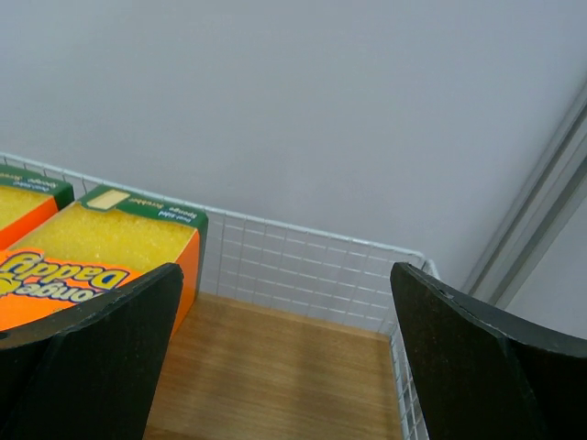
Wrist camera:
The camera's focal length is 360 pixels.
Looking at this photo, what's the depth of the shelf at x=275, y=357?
22.1 cm
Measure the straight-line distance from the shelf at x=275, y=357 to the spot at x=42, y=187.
17.1 cm
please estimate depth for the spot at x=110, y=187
22.0 cm
